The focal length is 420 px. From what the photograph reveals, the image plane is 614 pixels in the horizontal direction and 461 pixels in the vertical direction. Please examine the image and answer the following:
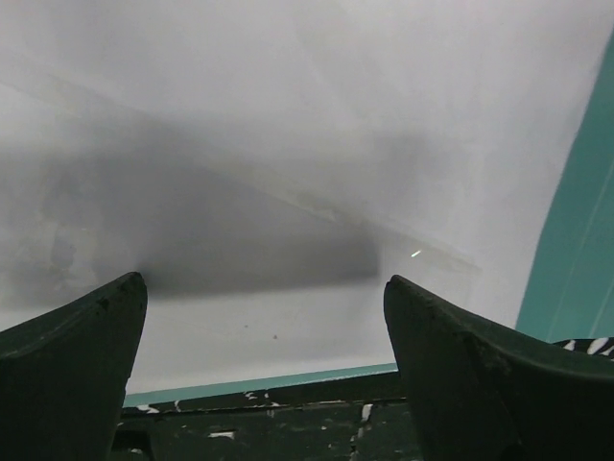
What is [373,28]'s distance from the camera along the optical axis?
0.113 m

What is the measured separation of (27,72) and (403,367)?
0.138 meters

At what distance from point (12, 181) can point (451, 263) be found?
15.4cm

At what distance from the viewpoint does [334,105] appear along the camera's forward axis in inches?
4.82

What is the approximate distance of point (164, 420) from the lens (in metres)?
0.197

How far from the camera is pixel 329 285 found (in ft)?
0.527

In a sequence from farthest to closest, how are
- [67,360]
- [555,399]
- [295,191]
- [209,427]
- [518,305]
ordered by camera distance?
[209,427]
[518,305]
[295,191]
[67,360]
[555,399]

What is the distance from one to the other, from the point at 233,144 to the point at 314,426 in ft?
0.538

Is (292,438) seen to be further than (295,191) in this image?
Yes

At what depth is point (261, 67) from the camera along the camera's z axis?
11.3 cm

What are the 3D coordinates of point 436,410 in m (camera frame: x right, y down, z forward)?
(0.033, 0.045, 0.107)

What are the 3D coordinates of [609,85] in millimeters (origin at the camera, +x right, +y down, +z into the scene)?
(91, -44, 134)

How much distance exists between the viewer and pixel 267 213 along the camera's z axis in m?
0.139

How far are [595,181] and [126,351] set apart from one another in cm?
16.9

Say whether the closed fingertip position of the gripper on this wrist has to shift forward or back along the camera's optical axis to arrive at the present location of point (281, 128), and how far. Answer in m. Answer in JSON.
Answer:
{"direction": "back", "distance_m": 0.025}

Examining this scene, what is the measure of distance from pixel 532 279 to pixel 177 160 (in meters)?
0.146

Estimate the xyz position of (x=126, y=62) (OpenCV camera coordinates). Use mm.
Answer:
(-48, -45, 106)

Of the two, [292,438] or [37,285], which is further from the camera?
[292,438]

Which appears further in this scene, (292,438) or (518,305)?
(292,438)

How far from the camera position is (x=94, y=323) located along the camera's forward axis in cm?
10.2

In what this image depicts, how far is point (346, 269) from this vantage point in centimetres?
15.8

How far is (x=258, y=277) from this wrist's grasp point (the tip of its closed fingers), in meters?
0.006

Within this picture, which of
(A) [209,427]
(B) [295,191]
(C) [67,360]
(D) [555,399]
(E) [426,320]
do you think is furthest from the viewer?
(A) [209,427]

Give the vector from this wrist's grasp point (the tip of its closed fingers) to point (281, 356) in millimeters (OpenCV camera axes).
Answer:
(5, 36, 31)

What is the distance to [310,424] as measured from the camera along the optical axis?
0.219m

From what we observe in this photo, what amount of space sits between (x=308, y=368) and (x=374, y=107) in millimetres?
118

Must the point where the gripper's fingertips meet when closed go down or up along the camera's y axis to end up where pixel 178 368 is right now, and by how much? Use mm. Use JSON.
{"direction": "down", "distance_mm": 40}
